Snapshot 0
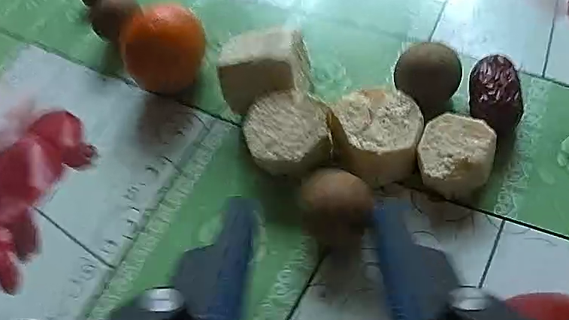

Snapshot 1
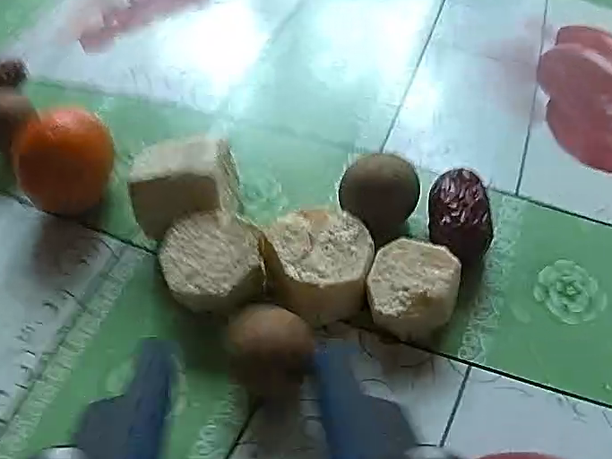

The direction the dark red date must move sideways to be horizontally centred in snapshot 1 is left.
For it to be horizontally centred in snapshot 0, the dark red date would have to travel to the left.
